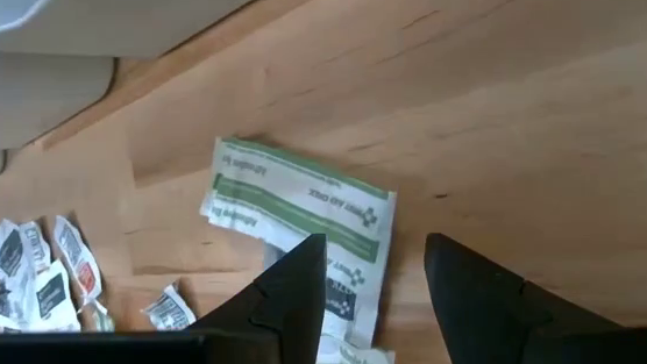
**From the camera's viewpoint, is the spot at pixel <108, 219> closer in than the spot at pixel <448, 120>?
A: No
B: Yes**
A

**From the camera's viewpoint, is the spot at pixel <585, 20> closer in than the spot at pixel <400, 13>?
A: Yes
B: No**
A

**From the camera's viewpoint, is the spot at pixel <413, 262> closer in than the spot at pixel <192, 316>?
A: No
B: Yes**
B

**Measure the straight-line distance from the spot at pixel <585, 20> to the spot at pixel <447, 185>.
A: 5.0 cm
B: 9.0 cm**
A

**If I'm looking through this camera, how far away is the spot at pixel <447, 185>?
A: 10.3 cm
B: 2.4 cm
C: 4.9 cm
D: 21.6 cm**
A

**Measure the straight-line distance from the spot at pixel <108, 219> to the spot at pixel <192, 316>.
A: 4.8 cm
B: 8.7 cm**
B

